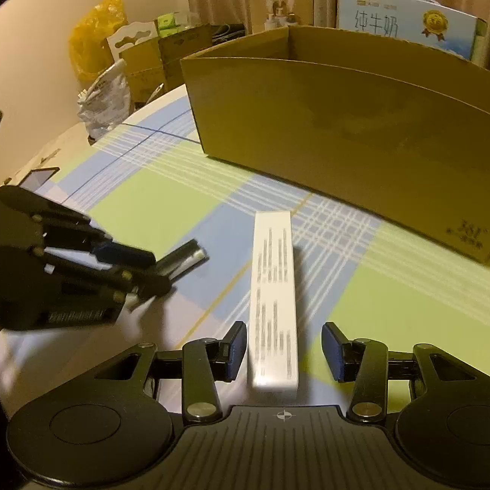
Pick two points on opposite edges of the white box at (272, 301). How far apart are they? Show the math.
Physical span ≈ 2.3 cm
Edge pixels: (249, 302), (295, 301)
Span in pixels = sqrt((295 - 249)^2 + (302 - 301)^2) = 46 px
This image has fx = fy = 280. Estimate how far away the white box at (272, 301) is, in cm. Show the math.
Depth = focal length * physical span / span in pixels = 280 * 2.3 / 46 = 14.0 cm
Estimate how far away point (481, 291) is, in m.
0.195
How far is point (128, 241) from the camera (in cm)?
24.4
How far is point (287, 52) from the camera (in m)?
0.339
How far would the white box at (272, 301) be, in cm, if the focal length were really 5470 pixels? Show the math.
Depth = focal length * physical span / span in pixels = 5470 * 2.3 / 46 = 273.5 cm
